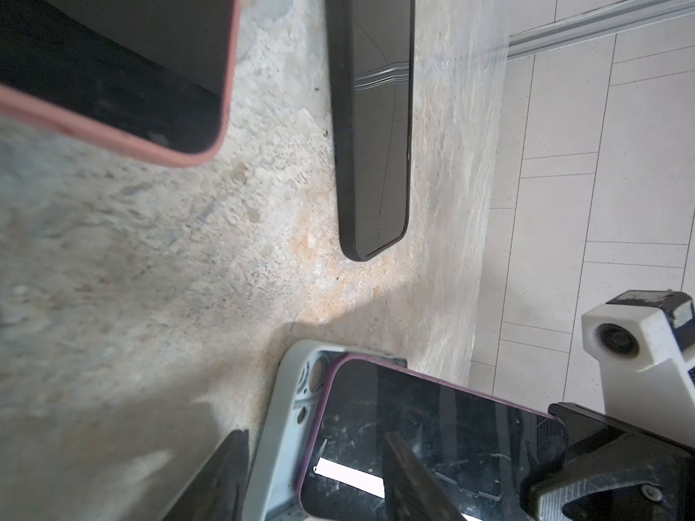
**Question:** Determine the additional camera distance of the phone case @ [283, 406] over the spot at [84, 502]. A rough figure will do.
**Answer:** Around 5 centimeters, I think.

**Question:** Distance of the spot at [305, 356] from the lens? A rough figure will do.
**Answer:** It's roughly 12 centimeters from the lens.

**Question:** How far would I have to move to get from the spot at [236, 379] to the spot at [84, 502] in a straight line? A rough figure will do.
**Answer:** About 5 centimeters, straight-line.

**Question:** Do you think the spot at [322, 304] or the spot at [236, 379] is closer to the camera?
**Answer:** Looks like the spot at [236, 379].

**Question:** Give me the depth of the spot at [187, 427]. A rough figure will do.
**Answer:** It's roughly 8 centimeters from the lens.

